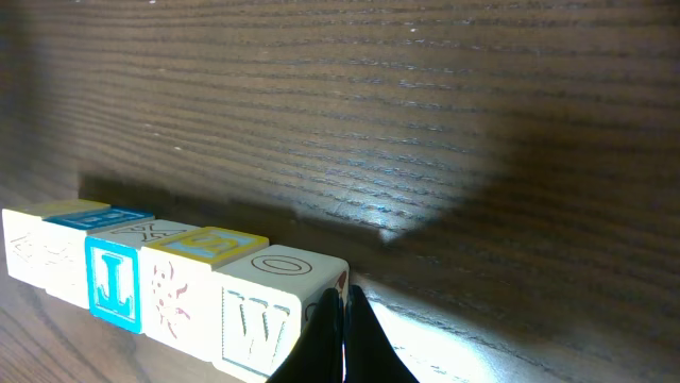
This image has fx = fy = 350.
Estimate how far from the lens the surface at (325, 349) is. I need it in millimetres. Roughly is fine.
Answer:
Approximately 65 millimeters.
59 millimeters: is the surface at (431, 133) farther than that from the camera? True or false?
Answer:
true
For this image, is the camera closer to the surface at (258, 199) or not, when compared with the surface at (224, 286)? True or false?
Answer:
false
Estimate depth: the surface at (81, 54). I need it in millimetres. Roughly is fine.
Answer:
Maybe 158 millimeters.
